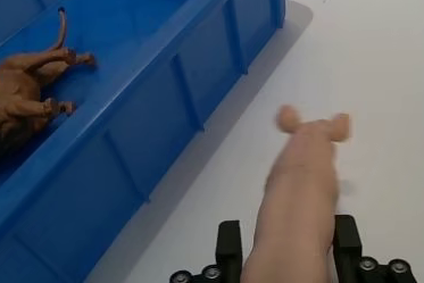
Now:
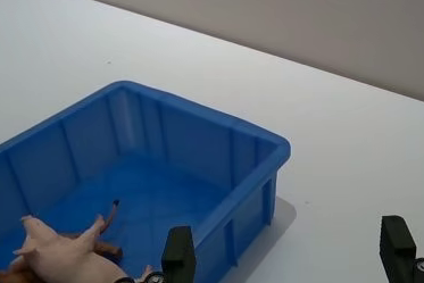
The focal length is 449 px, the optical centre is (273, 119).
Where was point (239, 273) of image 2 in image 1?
[250, 82]
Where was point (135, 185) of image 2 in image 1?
[113, 6]
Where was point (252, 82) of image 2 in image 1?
out of view
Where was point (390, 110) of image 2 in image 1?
out of view
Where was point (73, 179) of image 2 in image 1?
[34, 3]
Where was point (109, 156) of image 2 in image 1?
out of view
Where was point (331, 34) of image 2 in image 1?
out of view
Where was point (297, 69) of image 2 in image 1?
out of view
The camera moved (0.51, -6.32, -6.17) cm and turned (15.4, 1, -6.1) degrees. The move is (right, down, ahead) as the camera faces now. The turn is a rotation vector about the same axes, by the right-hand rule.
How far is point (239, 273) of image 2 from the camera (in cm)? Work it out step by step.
Same point in image 1: (250, 82)
Lens distortion: small
Corrected for the turn = (250, 82) rotated by (-15.4, -1, 6.1) degrees = (239, 201)
Parallax in y = 201 − 273 = -72 px
Pixels from centre = 201 − 119 = 82 px
Depth = (focal length × move down − pixels from centre × move ahead) / parallax = (449 × (-6.32) − 82 × (-6.17)) / (-72) = (-2837.68 − (-505.94)) / (-72) = -2331.74 / (-72) = 32.4 cm
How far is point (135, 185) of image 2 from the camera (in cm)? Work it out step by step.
Same point in image 1: (113, 6)
Lens distortion: small
Corrected for the turn = (113, 6) rotated by (-15.4, -1, 6.1) degrees = (116, 112)
Parallax in y = 112 − 185 = -73 px
Pixels from centre = 112 − 119 = -7 px
Depth = (focal length × move down − pixels from centre × move ahead) / parallax = (449 × (-6.32) − (-7) × (-6.17)) / (-73) = (-2837.68 − 43.19) / (-73) = -2880.87 / (-73) = 39.5 cm
